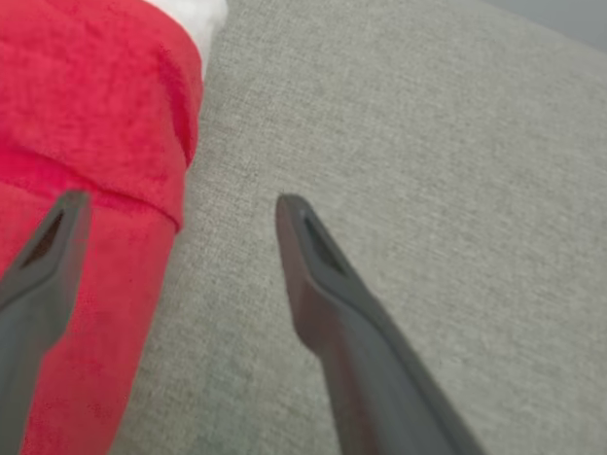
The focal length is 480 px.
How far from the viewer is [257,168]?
168 millimetres

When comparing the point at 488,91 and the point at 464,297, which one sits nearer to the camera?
the point at 464,297

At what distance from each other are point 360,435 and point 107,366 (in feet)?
0.230

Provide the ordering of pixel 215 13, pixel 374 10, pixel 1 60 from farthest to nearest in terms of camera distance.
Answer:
pixel 374 10 → pixel 215 13 → pixel 1 60

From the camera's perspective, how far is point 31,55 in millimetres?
98

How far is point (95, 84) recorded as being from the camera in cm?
10.7

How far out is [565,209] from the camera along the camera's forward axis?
0.206 meters

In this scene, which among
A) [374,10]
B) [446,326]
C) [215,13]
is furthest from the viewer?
[374,10]

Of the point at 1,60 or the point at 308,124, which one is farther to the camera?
the point at 308,124

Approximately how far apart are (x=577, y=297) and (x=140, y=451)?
6.07 inches

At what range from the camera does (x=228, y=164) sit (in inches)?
6.47

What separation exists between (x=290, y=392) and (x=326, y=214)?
0.059 meters

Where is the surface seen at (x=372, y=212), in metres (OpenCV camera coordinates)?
(0.023, -0.006, 0.176)

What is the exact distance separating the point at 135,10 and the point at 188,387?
4.06 inches

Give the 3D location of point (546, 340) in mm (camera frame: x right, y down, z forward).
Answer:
(77, 36, 179)

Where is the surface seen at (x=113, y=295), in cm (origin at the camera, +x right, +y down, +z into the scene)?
(-4.8, 1.8, 11.5)

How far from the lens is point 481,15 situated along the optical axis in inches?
10.08

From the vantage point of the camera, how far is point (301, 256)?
0.092m

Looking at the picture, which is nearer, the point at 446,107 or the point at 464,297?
the point at 464,297

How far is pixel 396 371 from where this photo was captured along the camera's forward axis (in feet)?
0.239

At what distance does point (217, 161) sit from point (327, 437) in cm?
9.1

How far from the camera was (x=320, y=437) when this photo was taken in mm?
142

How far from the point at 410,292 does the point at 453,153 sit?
64 mm
